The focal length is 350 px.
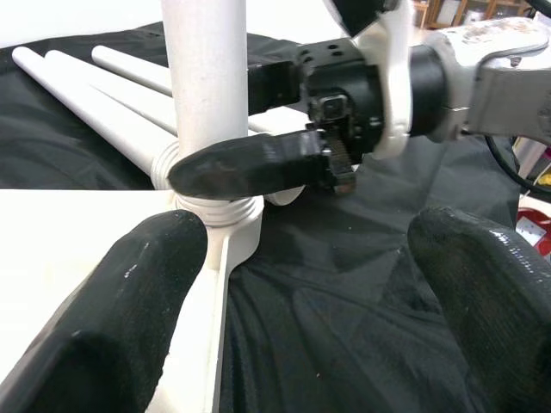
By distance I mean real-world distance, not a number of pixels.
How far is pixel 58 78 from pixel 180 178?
26.6 cm

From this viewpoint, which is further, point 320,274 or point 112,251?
point 320,274

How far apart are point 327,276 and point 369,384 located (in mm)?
61

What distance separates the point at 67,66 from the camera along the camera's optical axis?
368mm

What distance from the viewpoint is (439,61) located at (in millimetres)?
175

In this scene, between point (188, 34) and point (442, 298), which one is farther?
point (188, 34)

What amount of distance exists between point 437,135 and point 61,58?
1.355 ft

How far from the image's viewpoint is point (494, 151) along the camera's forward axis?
25.0cm

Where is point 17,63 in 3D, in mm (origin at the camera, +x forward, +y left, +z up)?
(391, 294, 159)

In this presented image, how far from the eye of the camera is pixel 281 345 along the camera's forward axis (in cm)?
16.3

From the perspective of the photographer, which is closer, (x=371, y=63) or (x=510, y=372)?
(x=510, y=372)

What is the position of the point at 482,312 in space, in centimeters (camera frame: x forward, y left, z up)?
(6.9, -4.0, -2.1)

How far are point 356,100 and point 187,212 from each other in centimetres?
10.1

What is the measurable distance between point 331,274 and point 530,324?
5.54 inches

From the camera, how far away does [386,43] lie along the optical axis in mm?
148

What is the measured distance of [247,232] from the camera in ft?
0.63

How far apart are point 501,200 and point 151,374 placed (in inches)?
11.05

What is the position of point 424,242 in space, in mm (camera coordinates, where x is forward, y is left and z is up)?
(91, -38, -10)

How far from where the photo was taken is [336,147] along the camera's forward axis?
0.16 m

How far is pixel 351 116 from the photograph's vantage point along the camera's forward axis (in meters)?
0.16

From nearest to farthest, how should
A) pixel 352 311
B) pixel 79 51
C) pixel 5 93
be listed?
pixel 352 311 < pixel 5 93 < pixel 79 51

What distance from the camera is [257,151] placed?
150mm

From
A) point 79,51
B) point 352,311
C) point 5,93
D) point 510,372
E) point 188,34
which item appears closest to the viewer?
point 510,372
